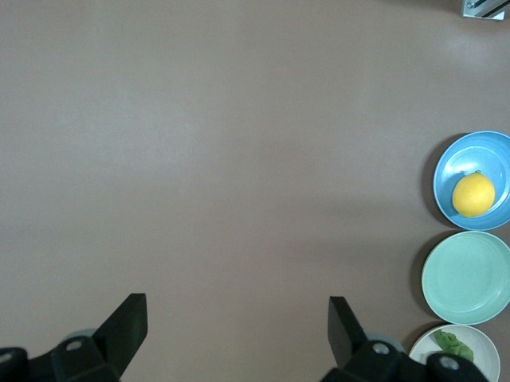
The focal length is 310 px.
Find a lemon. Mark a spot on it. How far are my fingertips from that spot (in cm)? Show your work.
Where the fingertips would meet: at (238, 311), depth ≈ 16.4 cm
Lemon: at (473, 192), depth ≈ 56.1 cm
Forward = object depth − fingertip depth = 56.1 − 16.4 = 39.7 cm
Right of the fingertips ≈ 40.6 cm
Down from the fingertips ≈ -6.5 cm
Straight-line distance = √(forward² + right² + down²) = √(39.7² + 40.6² + (-6.5)²) = 57.2 cm
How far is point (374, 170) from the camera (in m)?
0.621
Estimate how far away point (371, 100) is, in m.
0.609
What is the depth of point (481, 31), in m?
0.606
